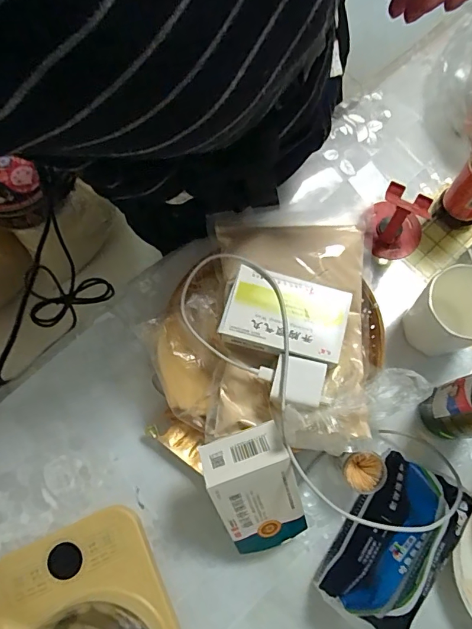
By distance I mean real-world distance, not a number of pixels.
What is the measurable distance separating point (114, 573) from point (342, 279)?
0.412 m

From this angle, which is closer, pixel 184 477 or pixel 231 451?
pixel 231 451

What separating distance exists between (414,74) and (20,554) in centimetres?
85.1

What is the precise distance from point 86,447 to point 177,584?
0.631ft

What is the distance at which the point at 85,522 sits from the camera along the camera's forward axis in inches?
18.34

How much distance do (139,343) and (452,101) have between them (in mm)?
555

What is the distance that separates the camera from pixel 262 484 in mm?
395

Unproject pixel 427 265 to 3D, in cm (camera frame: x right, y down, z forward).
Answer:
(26.3, -6.6, 57.8)

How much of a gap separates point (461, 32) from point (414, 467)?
631 mm

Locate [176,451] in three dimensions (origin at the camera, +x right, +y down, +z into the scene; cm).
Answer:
(-6.8, 15.9, 49.1)

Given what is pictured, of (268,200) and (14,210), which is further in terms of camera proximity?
(14,210)

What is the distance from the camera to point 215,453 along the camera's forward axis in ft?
1.329

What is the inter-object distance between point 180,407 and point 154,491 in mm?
124

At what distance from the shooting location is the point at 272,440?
401 millimetres

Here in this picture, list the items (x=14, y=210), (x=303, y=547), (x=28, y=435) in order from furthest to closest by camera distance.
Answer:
(x=14, y=210) → (x=28, y=435) → (x=303, y=547)

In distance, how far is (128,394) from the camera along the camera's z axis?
54.1cm

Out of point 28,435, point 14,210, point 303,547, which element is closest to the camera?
point 303,547

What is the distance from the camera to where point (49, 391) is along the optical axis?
55.1 cm

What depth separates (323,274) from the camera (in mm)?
498

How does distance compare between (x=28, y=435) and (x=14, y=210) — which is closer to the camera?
(x=28, y=435)

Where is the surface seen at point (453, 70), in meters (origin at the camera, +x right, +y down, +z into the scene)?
(0.312, -0.347, 0.620)

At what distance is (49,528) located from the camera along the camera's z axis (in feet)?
1.635

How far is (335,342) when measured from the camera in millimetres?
441
